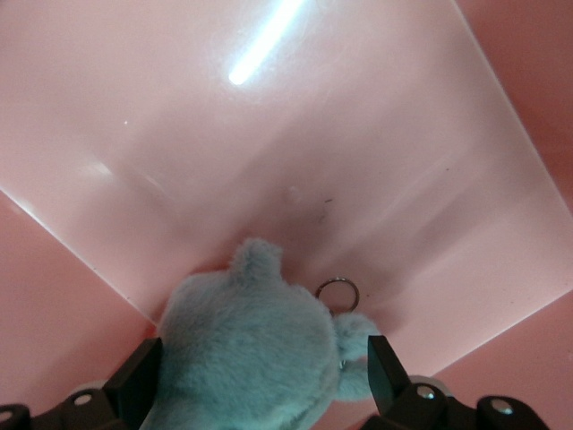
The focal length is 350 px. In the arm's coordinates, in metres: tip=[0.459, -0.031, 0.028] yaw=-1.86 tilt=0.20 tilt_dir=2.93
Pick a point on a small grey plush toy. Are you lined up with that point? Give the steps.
Small grey plush toy: at (260, 357)
Where the gripper would land: (265, 342)
Error right in the picture: about -0.001 m
Error up in the picture: about 0.012 m (measured parallel to the ground, though from here the point appears below the landing spot)
Picture right, in the arm's axes = (cos(yaw), sin(yaw)) = (cos(-1.86), sin(-1.86)) = (-0.285, -0.958)
Picture up, in the arm's axes = (-sin(yaw), cos(yaw)) = (0.958, -0.285)
Move = error right * picture right + error up * picture up = -0.001 * (-0.285, -0.958) + 0.012 * (0.958, -0.285) = (0.012, -0.002) m
Goal = tip + move = (0.459, -0.031) + (0.012, -0.002) = (0.471, -0.033) m
Distance to move = sqrt(0.012^2 + (-0.002)^2) = 0.012 m
Lined up (within 0.02 m)? 0.012 < 0.02, so yes
